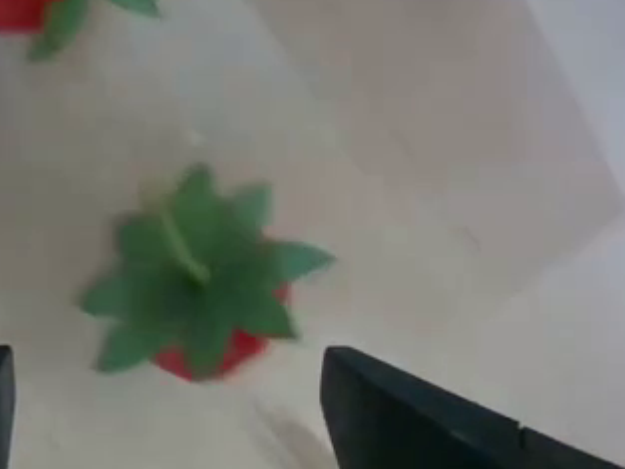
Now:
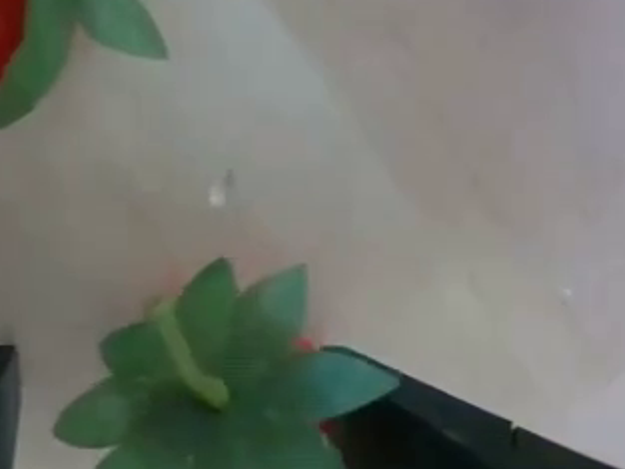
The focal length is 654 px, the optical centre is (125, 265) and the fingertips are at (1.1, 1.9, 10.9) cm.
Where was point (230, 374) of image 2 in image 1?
[211, 261]
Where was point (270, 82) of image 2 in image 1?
[239, 43]
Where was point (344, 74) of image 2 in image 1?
[296, 40]
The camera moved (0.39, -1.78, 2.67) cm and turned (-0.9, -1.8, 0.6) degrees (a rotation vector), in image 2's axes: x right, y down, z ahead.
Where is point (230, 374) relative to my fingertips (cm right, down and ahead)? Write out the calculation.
In image 1: (211, 261)
Lens distortion: small
Corrected for the turn = (211, 261) rotated by (0.9, 1.8, -0.6) degrees = (232, 250)
Disparity in y = 250 - 374 = -124 px
Pixels from centre = 250 - 265 = -15 px
Depth = (focal length * move down - pixels from centre * move ahead) / disparity = (654 * (-1.78) - (-15) * 2.67) / (-124) = (-1164.12 - (-40.05)) / (-124) = -1124.07 / (-124) = 9.1 cm
Right of the camera = (x - centre x) * depth / focal length = (230 - 125) * 9.1 / 654 = 1.5 cm
Down from the camera = (y - centre y) * depth / focal length = (374 - 265) * 9.1 / 654 = 1.5 cm
Offset = (right, down, depth) - fingertips = (1.5, 1.5, 9.1) - (1.1, 1.9, 10.9) = (0.4, -0.4, -1.8) cm
Between the fingers? yes
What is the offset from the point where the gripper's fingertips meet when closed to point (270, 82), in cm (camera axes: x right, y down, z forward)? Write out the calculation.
In image 1: (239, 43)
Lens distortion: small
Corrected for the turn = (239, 43) rotated by (0.9, 1.8, -0.6) degrees = (259, 29)
Disparity in y = 29 - 82 = -53 px
Pixels from centre = 29 - 265 = -236 px
Depth = (focal length * move down - pixels from centre * move ahead) / disparity = (654 * (-1.78) - (-236) * 2.67) / (-53) = (-1164.12 - (-630.12)) / (-53) = -534 / (-53) = 10.1 cm
Right of the camera = (x - centre x) * depth / focal length = (270 - 125) * 10.1 / 654 = 2.2 cm
Down from the camera = (y - centre y) * depth / focal length = (82 - 265) * 10.1 / 654 = -2.8 cm
Offset = (right, down, depth) - fingertips = (2.2, -2.8, 10.1) - (1.1, 1.9, 10.9) = (1.1, -4.7, -0.8) cm
Between the fingers? no
